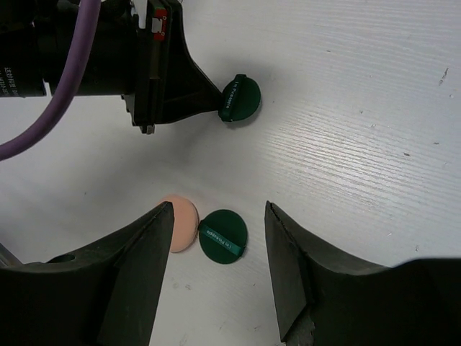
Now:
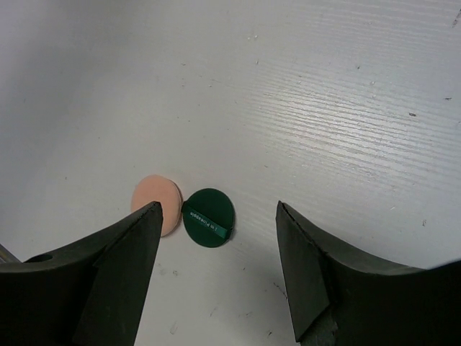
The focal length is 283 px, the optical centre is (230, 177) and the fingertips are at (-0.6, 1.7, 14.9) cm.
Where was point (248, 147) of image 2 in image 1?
[263, 174]
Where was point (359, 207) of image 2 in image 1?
[360, 232]
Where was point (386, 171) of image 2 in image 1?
[384, 201]
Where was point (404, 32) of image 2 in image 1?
[400, 85]
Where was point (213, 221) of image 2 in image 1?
[228, 239]
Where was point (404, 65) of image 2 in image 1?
[400, 113]
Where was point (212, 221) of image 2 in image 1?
[226, 239]
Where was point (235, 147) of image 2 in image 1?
[251, 173]
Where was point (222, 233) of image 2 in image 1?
[235, 250]
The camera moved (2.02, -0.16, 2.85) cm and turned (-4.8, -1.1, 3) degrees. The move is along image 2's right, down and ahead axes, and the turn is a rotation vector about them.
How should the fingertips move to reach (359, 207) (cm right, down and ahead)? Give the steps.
In image 1: (360, 232)
Lens distortion: small
Without the rotation = (360, 232) rotated by (4.8, 1.1, -3) degrees = (367, 201)
Parallax in x = 367 - 359 = 8 px, too small to triangulate
Depth ≈ 20.4 cm
Right of the camera = (x - centre x) × depth / focal length = (359 - 230) × 20.4 / 283 = 9.3 cm
Down from the camera = (y - centre y) × depth / focal length = (207 - 177) × 20.4 / 283 = 2.2 cm
Offset = (right, down, depth) - fingertips = (9.3, 2.2, 20.4) - (-0.6, 1.7, 14.9) = (9.9, 0.5, 5.5) cm
Between the fingers? no
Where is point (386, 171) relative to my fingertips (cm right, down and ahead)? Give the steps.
In image 1: (384, 201)
Lens distortion: small
Without the rotation = (384, 201) rotated by (4.8, 1.1, -3) degrees = (391, 169)
Parallax in x = 391 - 386 = 5 px, too small to triangulate
Depth ≈ 19.7 cm
Right of the camera = (x - centre x) × depth / focal length = (386 - 230) × 19.7 / 283 = 10.9 cm
Down from the camera = (y - centre y) × depth / focal length = (171 - 177) × 19.7 / 283 = -0.4 cm
Offset = (right, down, depth) - fingertips = (10.9, -0.4, 19.7) - (-0.6, 1.7, 14.9) = (11.5, -2.1, 4.8) cm
Between the fingers? no
